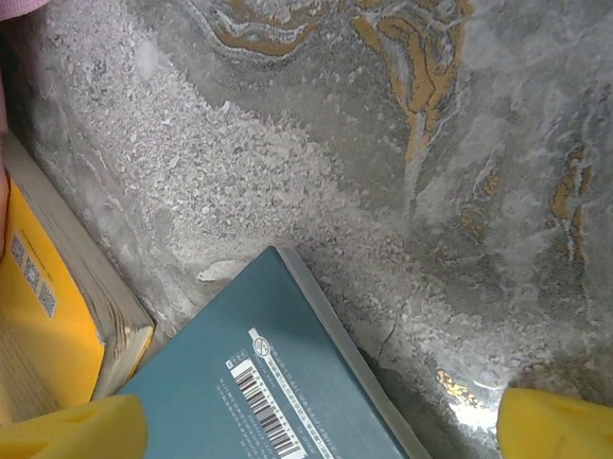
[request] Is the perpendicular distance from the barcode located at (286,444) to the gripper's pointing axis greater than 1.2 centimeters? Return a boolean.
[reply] true
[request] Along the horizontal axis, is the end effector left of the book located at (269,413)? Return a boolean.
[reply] false
